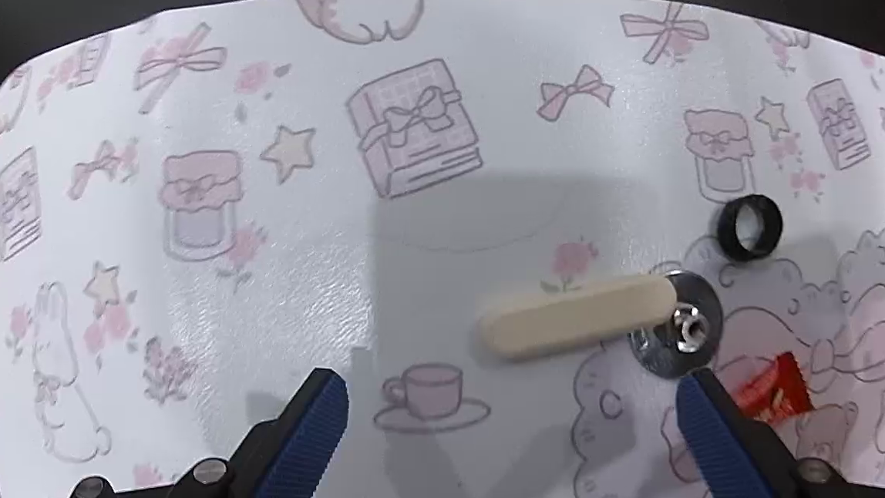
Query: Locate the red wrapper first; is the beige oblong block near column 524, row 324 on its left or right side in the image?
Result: left
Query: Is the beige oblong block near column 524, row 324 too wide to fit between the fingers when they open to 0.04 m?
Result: no
